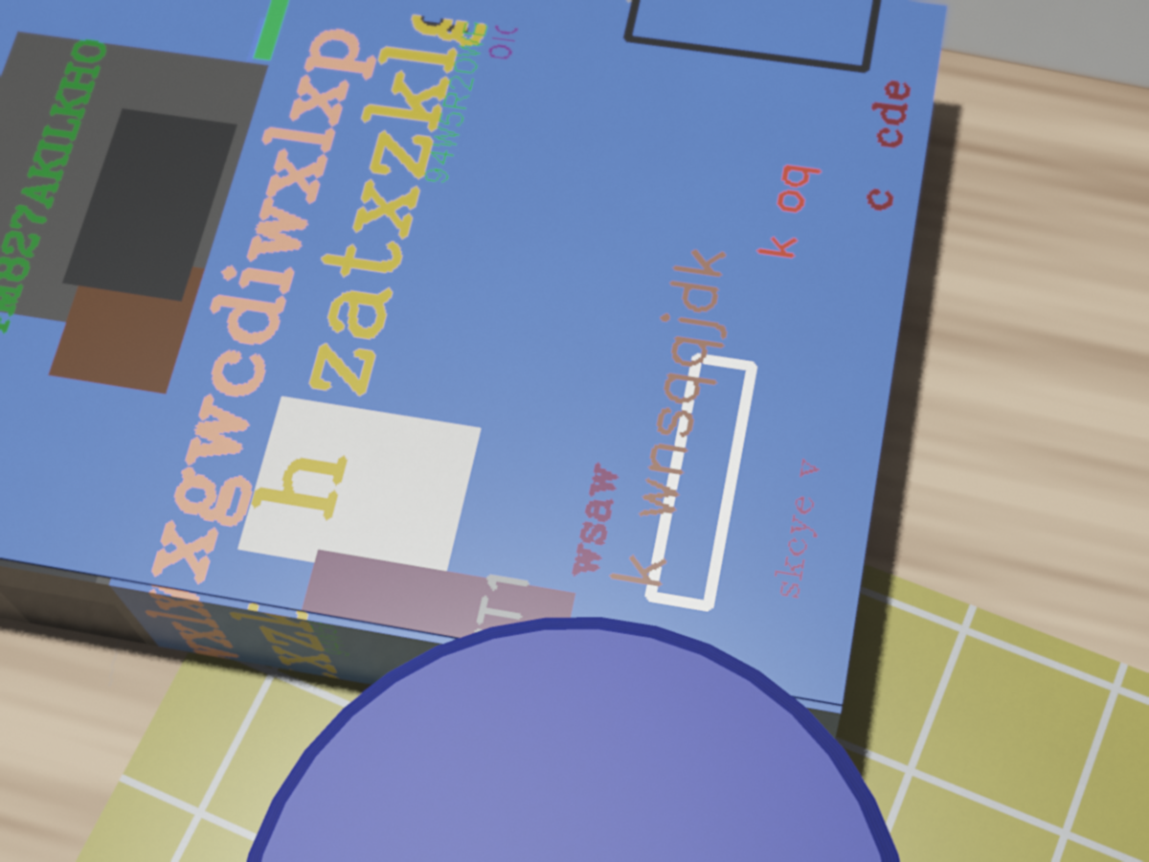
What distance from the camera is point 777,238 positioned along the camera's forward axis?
30.2 centimetres

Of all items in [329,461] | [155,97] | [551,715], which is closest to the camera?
[551,715]

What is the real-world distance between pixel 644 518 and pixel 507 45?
0.085 metres

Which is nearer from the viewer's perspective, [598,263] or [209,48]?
[598,263]

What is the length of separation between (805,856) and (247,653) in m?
0.144

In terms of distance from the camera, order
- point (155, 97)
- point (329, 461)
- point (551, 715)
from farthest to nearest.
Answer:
point (155, 97) → point (329, 461) → point (551, 715)

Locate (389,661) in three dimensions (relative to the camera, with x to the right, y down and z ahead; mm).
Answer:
(-28, 34, 294)

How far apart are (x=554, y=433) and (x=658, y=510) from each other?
0.020 metres

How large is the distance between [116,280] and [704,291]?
0.091 metres

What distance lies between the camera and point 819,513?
0.283 m

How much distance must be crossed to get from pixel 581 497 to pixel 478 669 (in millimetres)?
97

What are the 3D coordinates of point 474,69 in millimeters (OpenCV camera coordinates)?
(-16, -58, 318)

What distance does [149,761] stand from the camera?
0.305 metres

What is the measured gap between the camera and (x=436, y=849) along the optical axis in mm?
184

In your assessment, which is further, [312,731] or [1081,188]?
[1081,188]

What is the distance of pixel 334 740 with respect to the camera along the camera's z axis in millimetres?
189

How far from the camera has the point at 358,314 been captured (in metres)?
0.301

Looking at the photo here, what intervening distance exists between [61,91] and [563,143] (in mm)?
83

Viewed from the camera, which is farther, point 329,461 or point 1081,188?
point 1081,188

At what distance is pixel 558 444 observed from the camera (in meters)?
0.290

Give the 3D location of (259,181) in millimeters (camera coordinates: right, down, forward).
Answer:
(-50, -39, 312)

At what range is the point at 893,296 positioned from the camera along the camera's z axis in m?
0.297

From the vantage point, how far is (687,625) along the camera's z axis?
0.278 metres
